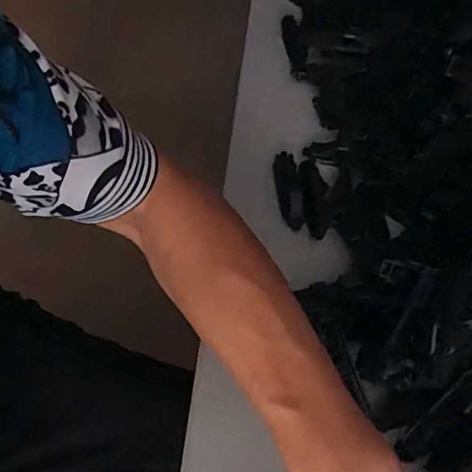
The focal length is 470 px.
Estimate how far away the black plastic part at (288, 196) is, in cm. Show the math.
Endpoints: (282, 151), (295, 232)
True size ≈ 7.1 cm
Size in the image = √((295 − 282)² + (232 − 151)²) = 82 px
Depth = focal length × true size / size in the image = 470 × 7.1 / 82 = 40.7 cm
